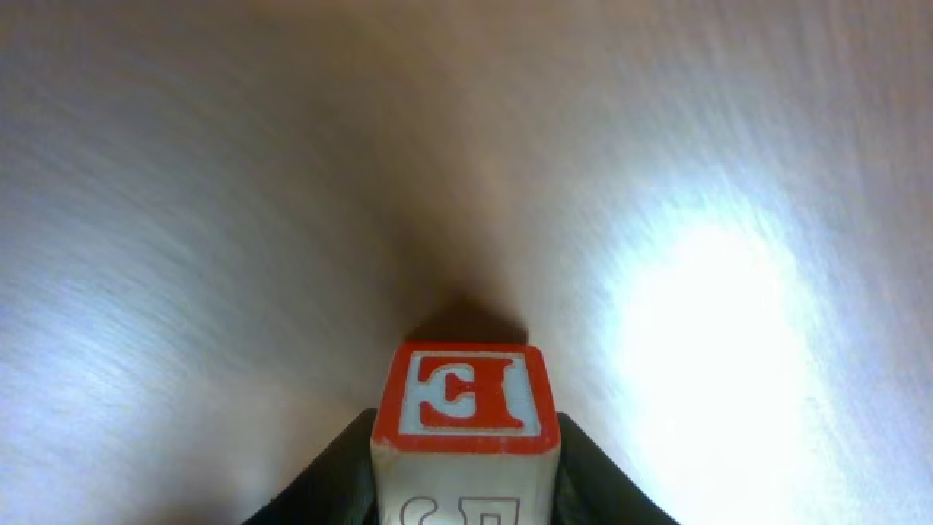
The gap between the jaw tips and the red-faced block near (464,445) is about 1.0 inches.
